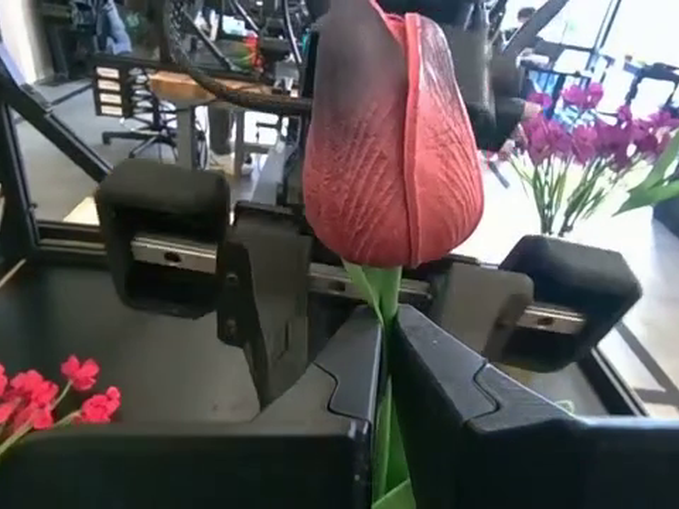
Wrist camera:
**How far into the scene is the dark red bud @ (392,142), counting from the camera? A rough figure will do.**
about 0.10 meters

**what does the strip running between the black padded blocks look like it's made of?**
silvery metal

**Now find how far the surface at (150,239) is from the dark red bud @ (392,142). A rough figure will do.**
about 0.09 meters

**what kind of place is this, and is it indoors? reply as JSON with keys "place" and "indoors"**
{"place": "workshop or lab-like room with large windows", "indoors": true}

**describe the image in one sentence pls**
A black gripper holds a red artificial-looking tulip by its green stem, with black equipment behind it, magenta flowers to the right and smaller red flowers at the lower left.

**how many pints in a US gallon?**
8 pints

